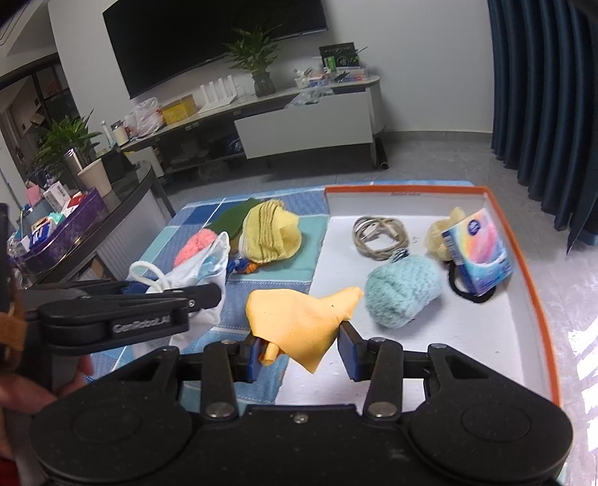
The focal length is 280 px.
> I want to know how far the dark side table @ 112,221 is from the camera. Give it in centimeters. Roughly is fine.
about 53 centimeters
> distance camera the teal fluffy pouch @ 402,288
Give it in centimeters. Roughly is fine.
about 21 centimeters
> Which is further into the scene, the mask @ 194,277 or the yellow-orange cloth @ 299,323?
the mask
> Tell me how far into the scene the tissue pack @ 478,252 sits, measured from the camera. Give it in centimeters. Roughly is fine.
about 23 centimeters
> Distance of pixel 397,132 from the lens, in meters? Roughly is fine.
about 1.45 meters
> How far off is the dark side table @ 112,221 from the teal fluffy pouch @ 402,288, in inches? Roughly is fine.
about 24 inches
